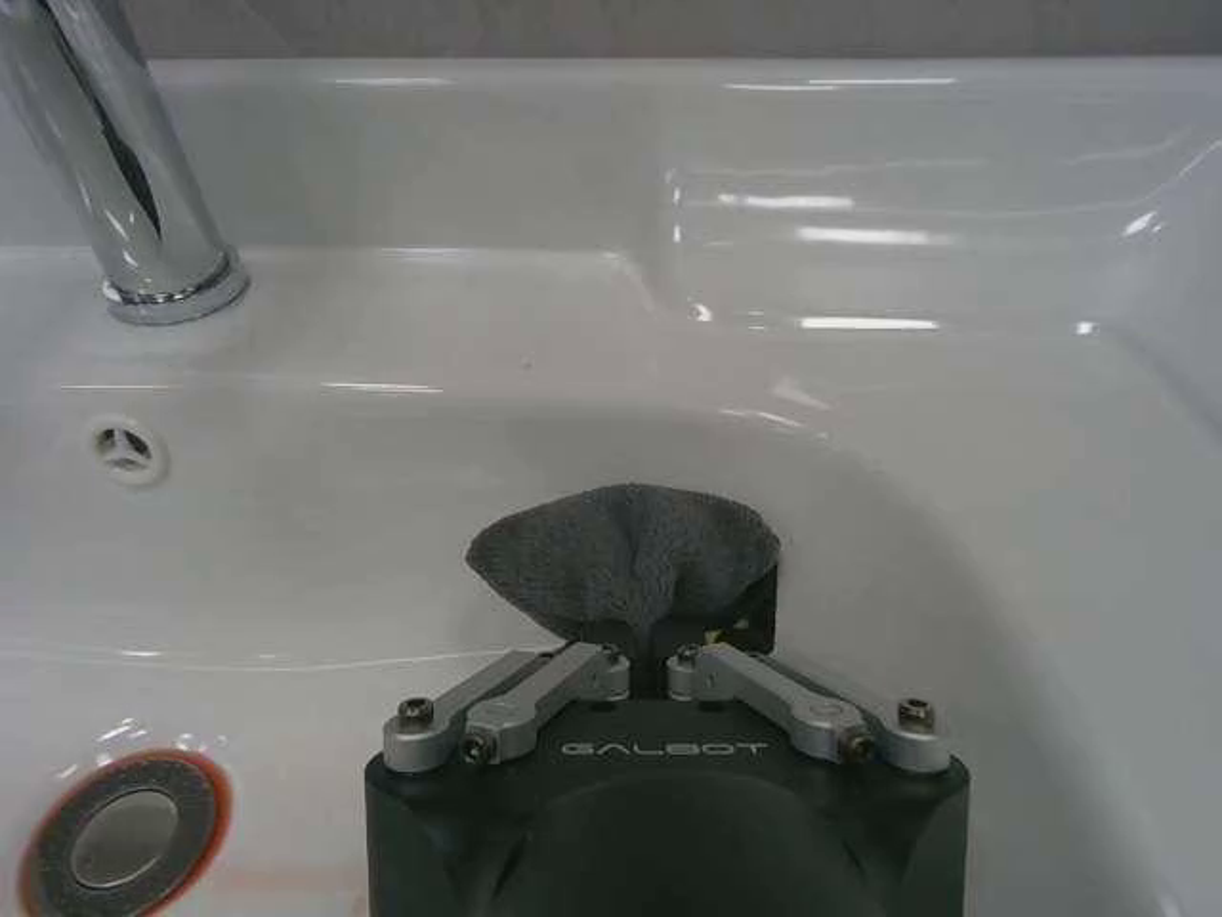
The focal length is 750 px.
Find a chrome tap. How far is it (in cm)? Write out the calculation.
Pixel: (83, 90)
Endpoints: (62, 177), (171, 126)
Span in pixels = sqrt((171 - 62)^2 + (177 - 126)^2) = 120 px
True span ≈ 3.8 cm
Depth = focal length * true span / span in pixels = 750 * 3.8 / 120 = 23.8 cm
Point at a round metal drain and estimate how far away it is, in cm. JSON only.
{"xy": [138, 831], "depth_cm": 27.1}
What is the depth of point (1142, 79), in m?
0.266
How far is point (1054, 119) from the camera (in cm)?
27.1
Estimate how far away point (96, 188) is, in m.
0.246
